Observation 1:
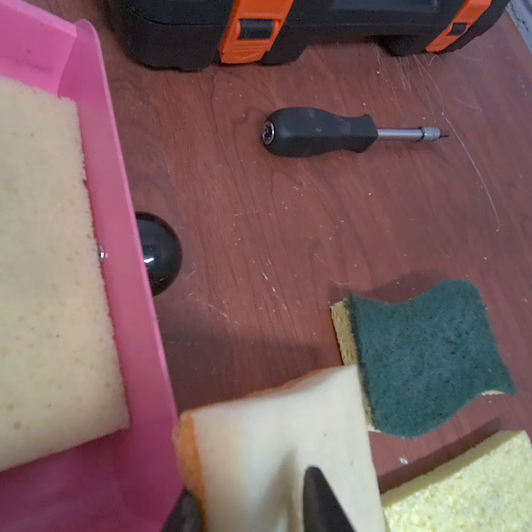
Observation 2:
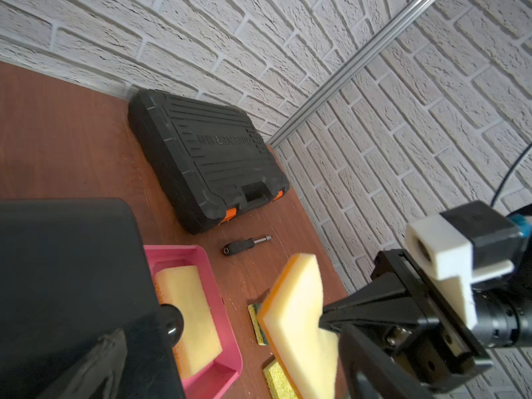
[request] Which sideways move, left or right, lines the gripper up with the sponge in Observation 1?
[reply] right
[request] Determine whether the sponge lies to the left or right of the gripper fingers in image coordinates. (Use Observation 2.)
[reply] left
